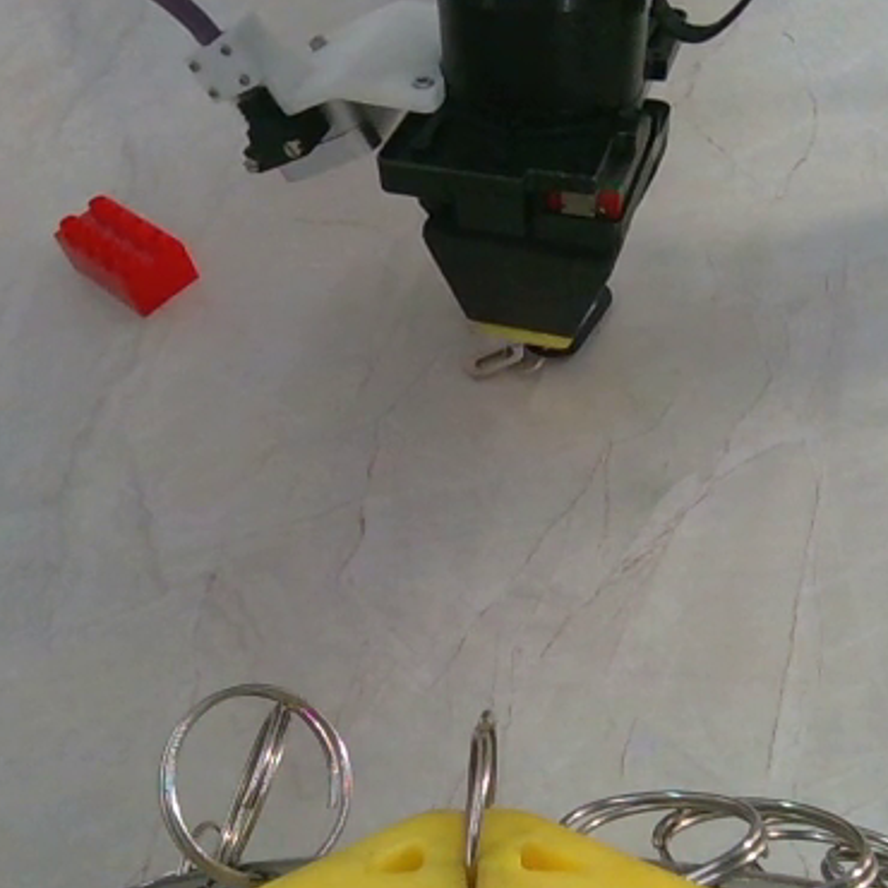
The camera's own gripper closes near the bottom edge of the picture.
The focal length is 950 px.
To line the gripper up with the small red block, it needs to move 14.5 centimeters left.
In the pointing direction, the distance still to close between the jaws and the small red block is 34.1 centimeters.
